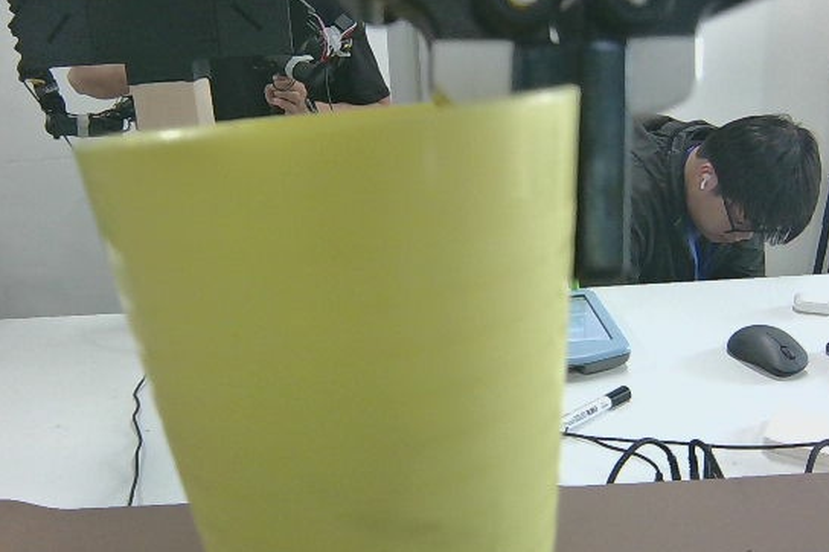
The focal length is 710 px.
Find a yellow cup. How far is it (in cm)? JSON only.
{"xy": [343, 284], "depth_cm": 10.5}
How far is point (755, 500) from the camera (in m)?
0.509
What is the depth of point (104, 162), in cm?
11.1
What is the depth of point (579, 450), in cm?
75.7
